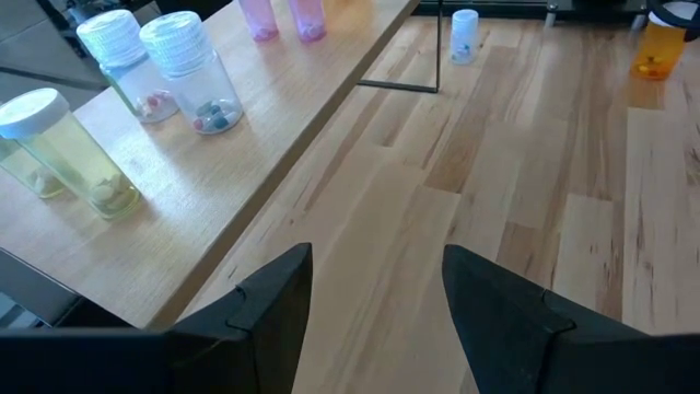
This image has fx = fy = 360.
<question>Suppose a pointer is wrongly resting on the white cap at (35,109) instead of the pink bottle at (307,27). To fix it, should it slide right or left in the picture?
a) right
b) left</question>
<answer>a</answer>
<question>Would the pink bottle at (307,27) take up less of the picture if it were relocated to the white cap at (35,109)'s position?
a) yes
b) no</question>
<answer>b</answer>
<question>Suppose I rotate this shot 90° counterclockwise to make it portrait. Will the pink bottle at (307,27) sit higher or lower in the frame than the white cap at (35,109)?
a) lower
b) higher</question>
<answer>b</answer>
